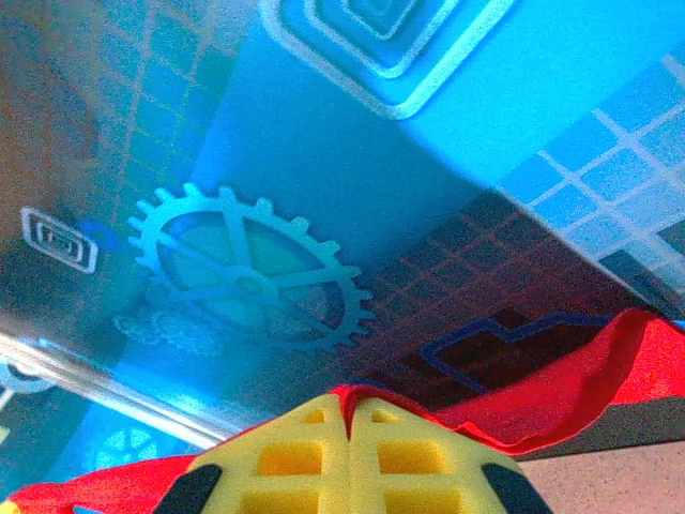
(1) camera to pixel (527,194) longer than camera to pixel (563,458)? (Y/N)
Solution: N
(2) please estimate depth for pixel (396,261)
Answer in m.
Solution: 0.380 metres
(3) I'm trying to figure out if pixel (352,328) or pixel (472,250) is closer to the camera. Which?
Solution: pixel (472,250)
(4) Range to pixel (149,429), in m?
Solution: 0.905 metres
(5) the camera and pixel (411,379) more than 1 metre apart? (Y/N)
Solution: N
(6) In the actual world, pixel (563,458) is how far from pixel (396,261), in m?
Solution: 0.420 metres
